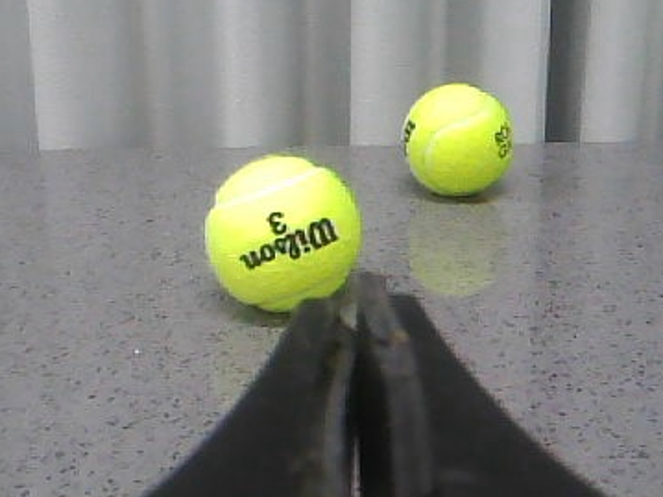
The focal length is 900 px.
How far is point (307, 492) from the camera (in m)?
0.072
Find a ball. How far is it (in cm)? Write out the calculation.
Position in the image: (283, 228)
Edge pixels: (255, 306), (310, 162)
Size in pixels = sqrt((310 - 255)**2 + (306 - 162)**2) = 154 px
True size ~ 6.5 cm
Depth = focal length * true size / size in pixels = 900 * 6.5 / 154 = 38.0 cm
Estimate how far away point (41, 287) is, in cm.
43.2
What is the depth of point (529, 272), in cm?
44.3
